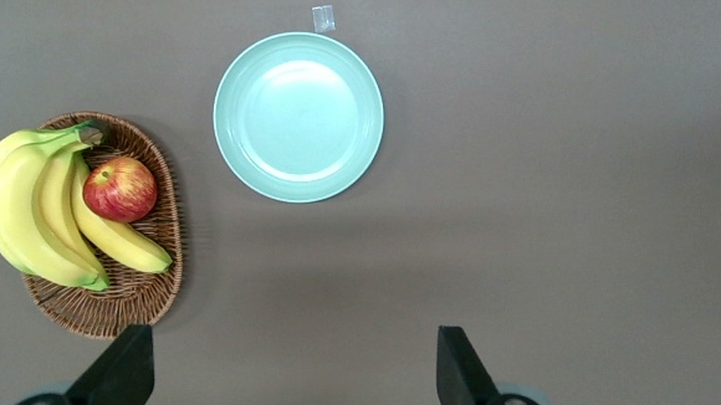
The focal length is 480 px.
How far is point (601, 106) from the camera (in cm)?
55.9
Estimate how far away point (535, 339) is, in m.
0.590
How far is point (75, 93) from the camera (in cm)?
59.3
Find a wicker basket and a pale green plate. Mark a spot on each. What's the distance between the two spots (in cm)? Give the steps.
Wicker basket: at (132, 301), depth ≈ 60.7 cm
Pale green plate: at (298, 117), depth ≈ 57.4 cm
Gap in the image plane ≈ 31.4 cm
Depth gap = 60.7 - 57.4 = 3.3 cm
Distance = sqrt(gap in the image plane^2 + depth gap^2) = sqrt(31.4^2 + 3.3^2) = 31.6 cm
